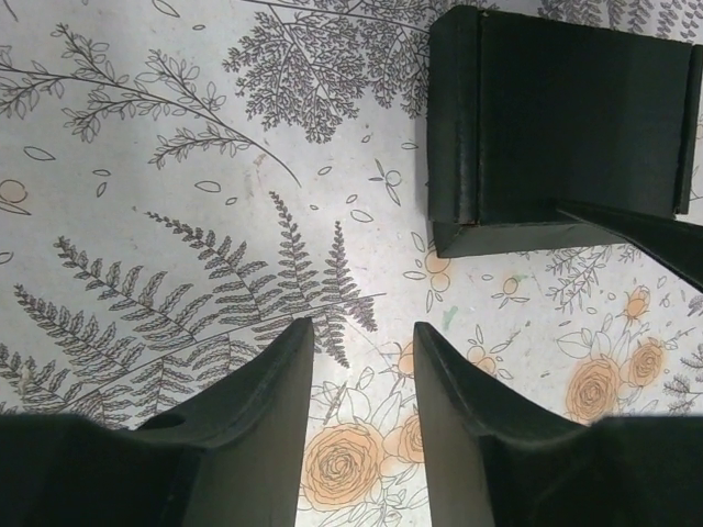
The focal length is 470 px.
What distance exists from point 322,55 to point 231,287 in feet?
0.306

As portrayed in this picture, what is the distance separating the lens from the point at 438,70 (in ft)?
0.596

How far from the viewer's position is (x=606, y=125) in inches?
7.68

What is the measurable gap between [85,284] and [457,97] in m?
0.146

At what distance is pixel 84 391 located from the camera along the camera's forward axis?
6.52 inches

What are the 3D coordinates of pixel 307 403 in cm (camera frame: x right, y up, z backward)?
(-1.2, -4.0, -13.3)

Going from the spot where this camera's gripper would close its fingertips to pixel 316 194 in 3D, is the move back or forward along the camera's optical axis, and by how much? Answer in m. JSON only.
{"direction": "forward", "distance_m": 0.035}

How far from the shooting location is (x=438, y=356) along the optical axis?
0.108 m

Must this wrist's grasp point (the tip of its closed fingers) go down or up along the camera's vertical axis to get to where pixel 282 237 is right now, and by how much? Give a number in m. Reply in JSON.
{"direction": "up", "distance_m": 0.030}

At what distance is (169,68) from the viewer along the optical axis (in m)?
0.161

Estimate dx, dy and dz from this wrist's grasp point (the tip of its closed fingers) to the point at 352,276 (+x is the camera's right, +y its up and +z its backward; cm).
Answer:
(-0.4, 1.5, -4.5)

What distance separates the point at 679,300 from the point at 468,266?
0.151 m

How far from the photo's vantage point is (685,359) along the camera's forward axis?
0.907ft

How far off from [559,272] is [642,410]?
0.369 ft

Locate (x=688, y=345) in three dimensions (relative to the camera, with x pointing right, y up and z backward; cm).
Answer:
(20.5, -5.0, -27.5)

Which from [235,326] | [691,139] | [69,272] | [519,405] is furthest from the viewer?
[691,139]

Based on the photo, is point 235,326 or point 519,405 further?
point 235,326

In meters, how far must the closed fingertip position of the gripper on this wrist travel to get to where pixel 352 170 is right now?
0.069

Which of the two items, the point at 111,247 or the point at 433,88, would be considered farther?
the point at 433,88

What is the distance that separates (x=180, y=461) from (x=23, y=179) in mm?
143

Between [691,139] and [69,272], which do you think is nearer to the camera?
[69,272]

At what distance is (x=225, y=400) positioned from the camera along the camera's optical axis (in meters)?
0.084

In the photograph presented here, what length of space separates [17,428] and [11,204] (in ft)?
0.481

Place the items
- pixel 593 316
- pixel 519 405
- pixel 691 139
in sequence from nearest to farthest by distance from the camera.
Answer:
pixel 519 405, pixel 691 139, pixel 593 316

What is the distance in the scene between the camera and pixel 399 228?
0.650 ft

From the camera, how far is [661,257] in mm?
141

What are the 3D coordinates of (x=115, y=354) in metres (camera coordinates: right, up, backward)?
(-0.082, -0.032, -0.168)
